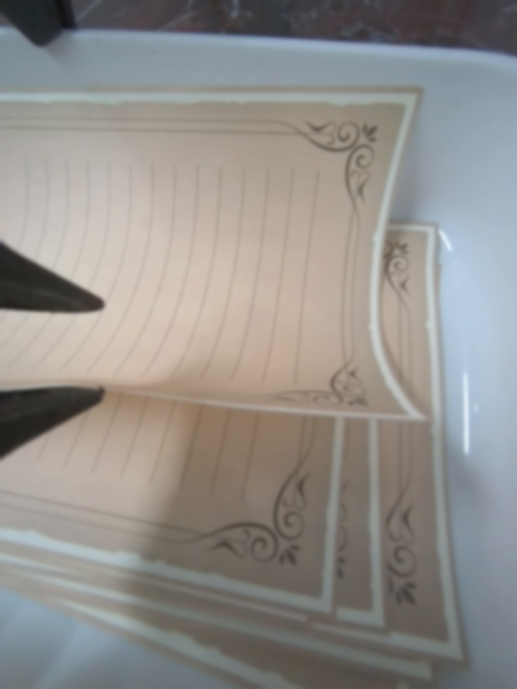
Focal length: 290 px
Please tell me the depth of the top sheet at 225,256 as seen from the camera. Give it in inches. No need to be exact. 6 inches
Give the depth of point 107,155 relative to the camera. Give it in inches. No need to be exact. 6 inches
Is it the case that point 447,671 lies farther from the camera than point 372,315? Nope
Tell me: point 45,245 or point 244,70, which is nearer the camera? Point 244,70
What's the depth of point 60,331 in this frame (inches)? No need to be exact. 6 inches
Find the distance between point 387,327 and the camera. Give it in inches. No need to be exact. 5 inches
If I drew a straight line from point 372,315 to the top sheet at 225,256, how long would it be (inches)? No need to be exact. 3 inches
